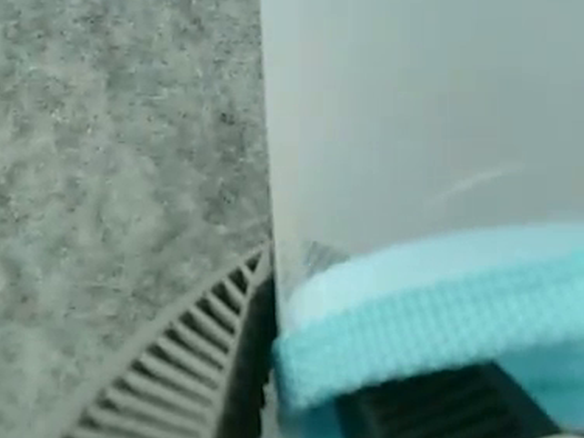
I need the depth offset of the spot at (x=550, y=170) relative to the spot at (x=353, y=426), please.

roughly 2.4 inches

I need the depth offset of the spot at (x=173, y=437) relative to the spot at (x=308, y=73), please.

roughly -3.0 inches

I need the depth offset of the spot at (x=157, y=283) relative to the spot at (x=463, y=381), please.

roughly 3.0 inches

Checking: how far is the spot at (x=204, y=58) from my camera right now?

roughly 6.9 inches

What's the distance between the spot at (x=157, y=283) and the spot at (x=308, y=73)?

roughly 2.3 inches

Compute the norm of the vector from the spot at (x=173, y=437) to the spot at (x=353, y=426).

roughly 0.9 inches

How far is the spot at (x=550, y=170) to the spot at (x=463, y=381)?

roughly 3.1 inches

